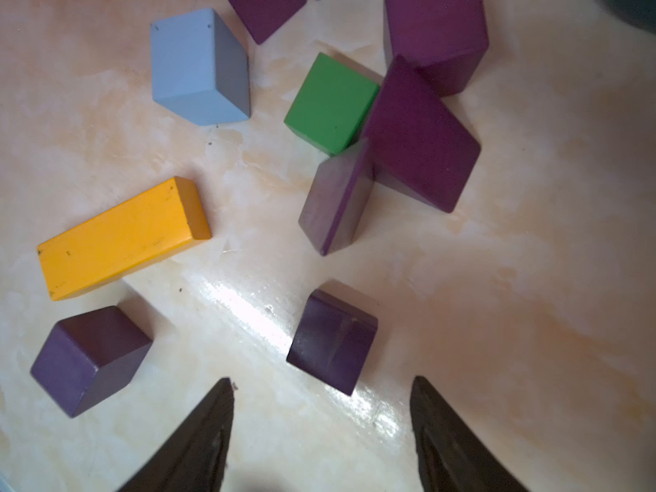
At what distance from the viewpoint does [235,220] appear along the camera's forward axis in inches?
5.32

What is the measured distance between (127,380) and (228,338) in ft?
0.203

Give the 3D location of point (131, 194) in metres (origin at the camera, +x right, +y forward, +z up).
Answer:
(-0.107, 0.145, 0.026)

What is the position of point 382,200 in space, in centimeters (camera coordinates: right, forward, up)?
(2.4, 12.3, 1.9)

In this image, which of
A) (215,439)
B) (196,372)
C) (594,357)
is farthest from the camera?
(196,372)

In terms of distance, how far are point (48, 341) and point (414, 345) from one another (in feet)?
0.537

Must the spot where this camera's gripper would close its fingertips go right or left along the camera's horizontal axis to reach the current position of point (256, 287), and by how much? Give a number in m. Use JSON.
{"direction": "left", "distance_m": 0.032}

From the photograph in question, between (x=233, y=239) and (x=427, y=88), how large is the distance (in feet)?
0.336

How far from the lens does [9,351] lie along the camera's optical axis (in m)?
0.164

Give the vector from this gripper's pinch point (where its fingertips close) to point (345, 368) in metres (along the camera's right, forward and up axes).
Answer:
(0.009, 0.017, 0.001)

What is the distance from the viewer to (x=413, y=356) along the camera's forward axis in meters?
0.123

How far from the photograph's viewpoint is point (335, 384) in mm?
115

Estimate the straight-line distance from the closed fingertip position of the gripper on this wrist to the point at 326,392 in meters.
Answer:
0.037

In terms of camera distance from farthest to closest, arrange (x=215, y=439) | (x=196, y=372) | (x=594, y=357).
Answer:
1. (x=196, y=372)
2. (x=594, y=357)
3. (x=215, y=439)

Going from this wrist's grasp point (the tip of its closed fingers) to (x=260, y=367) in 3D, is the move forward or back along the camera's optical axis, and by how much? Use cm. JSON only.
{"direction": "forward", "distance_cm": 3.9}

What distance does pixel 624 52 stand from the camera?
10.5 cm

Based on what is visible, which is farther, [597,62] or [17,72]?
[17,72]

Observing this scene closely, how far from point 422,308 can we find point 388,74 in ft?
0.282

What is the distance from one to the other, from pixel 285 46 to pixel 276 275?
0.102 metres

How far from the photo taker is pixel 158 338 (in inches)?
5.72

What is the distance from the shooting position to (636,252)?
0.353ft

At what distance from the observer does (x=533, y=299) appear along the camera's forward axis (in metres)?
0.114

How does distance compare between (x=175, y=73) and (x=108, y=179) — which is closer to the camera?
(x=175, y=73)

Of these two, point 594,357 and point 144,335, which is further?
point 144,335

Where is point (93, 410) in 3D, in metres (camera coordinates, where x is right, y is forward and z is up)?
(-0.133, 0.154, -0.087)

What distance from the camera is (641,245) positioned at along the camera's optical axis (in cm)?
10.7

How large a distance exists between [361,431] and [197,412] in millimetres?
80
